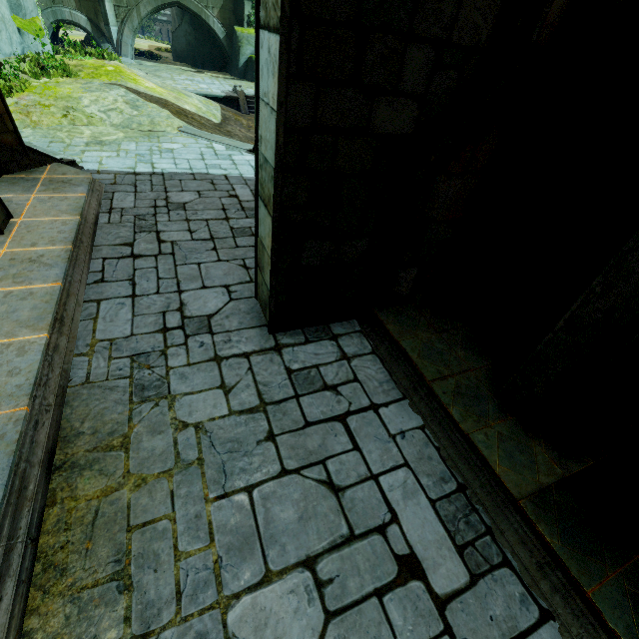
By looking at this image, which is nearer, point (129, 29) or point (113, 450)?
point (113, 450)

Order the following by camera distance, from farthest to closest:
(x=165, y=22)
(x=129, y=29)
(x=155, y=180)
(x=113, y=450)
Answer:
(x=165, y=22)
(x=129, y=29)
(x=155, y=180)
(x=113, y=450)

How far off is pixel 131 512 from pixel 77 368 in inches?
82.8

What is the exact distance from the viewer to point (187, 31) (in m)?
25.4

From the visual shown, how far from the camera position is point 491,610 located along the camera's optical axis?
2.90 m

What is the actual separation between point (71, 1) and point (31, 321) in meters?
29.7

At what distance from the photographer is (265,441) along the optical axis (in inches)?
148

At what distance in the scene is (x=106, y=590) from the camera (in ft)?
8.71

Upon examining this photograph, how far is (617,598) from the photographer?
2850 millimetres

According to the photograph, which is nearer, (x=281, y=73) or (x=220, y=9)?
(x=281, y=73)

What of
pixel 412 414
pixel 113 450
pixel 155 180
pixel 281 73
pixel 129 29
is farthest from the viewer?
pixel 129 29

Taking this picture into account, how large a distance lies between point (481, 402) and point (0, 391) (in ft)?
18.7

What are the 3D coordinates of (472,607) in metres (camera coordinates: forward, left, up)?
(2.90, -1.39, -2.62)

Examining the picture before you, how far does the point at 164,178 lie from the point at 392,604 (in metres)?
10.3

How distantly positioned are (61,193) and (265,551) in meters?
8.13

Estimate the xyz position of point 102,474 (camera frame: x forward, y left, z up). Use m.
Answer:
(3.29, 2.23, -1.60)

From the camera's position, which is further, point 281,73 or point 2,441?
point 2,441

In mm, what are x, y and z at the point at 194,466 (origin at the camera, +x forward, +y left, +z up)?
(3469, 1360, -1599)

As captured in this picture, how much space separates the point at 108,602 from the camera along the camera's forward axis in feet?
8.55

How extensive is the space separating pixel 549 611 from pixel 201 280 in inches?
245

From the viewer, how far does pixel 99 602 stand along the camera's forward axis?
8.52 ft

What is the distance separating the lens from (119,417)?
375 centimetres

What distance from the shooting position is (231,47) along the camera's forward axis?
25406mm
